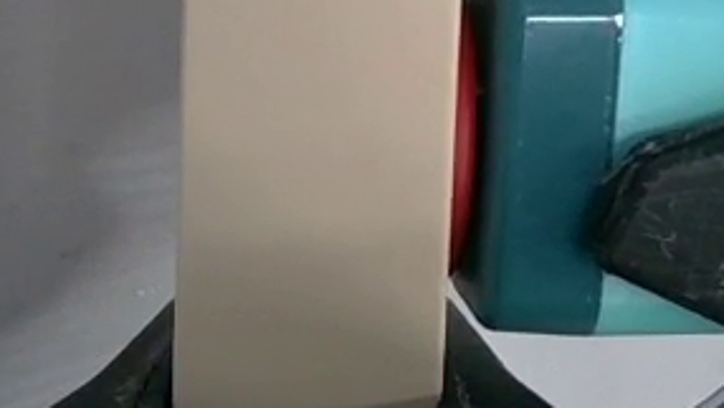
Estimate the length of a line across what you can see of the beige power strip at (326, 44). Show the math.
Real size ≈ 2.6 cm
Endpoints: (186, 38), (454, 50)
Size in pixels = √((454 − 186)² + (50 − 38)²) = 268 px
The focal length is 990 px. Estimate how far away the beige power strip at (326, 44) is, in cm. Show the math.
Depth = focal length × real size / size in pixels = 990 × 2.6 / 268 = 9.6 cm
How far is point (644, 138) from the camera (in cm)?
10.8
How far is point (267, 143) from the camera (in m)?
0.097
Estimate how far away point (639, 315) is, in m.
0.112
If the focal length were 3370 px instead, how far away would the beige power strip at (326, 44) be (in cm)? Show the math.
Depth = focal length × real size / size in pixels = 3370 × 2.6 / 268 = 32.7 cm
